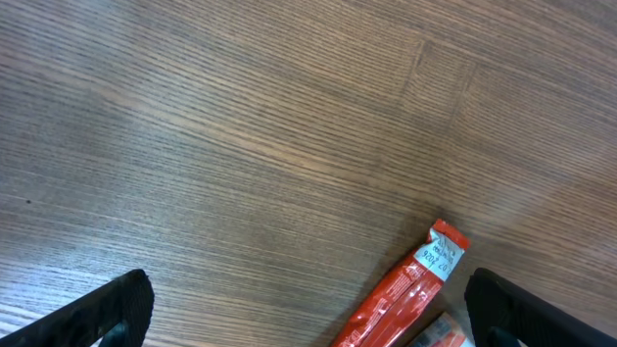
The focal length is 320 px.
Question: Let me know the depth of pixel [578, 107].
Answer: ~0.212 m.

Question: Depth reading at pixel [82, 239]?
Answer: ~0.177 m.

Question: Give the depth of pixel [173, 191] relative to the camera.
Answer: ~0.181 m.

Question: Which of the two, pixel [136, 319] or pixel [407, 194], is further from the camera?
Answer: Pixel [407, 194].

